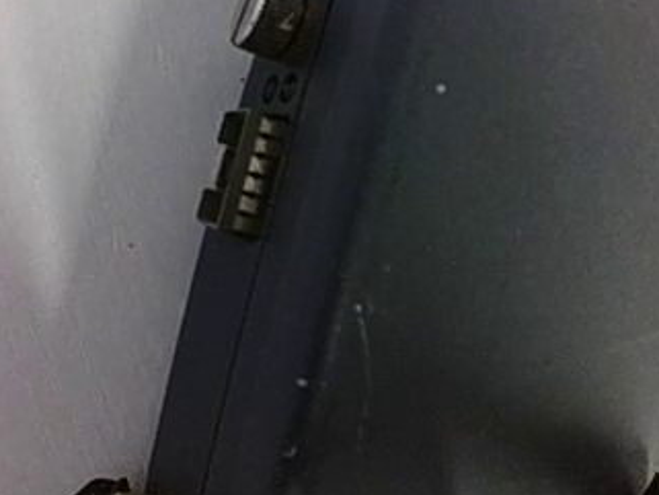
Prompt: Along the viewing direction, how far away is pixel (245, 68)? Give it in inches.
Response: Roughly 4.0 inches.

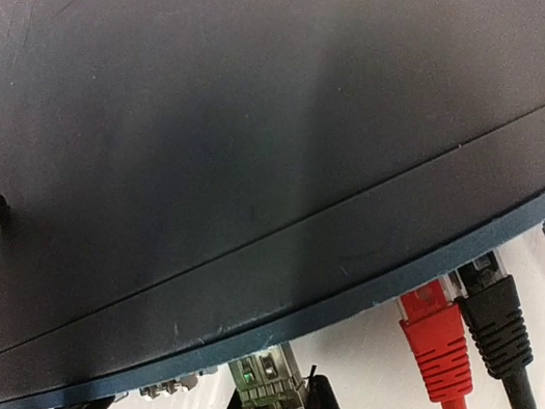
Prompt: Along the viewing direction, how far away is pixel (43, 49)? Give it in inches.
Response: Roughly 3.9 inches.

